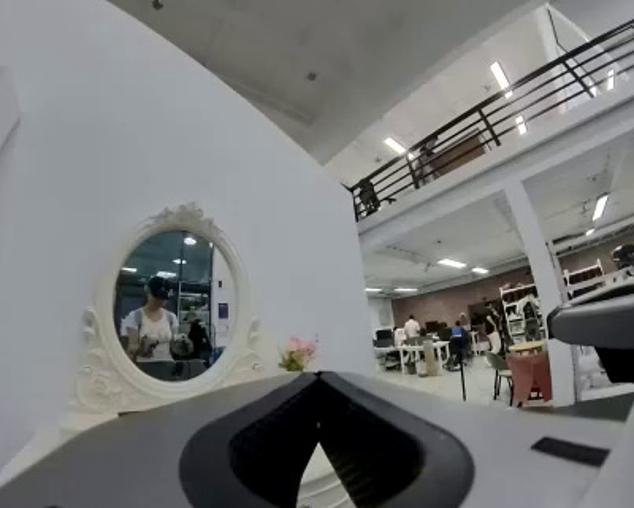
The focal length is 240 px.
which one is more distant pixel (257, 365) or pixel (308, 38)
Pixel (308, 38)
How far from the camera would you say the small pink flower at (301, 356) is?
88.3 cm
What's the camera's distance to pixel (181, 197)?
91.5 cm
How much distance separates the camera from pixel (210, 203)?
99.6 cm
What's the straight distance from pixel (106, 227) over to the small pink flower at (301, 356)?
87.0 cm
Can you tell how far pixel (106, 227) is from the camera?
69.2 cm
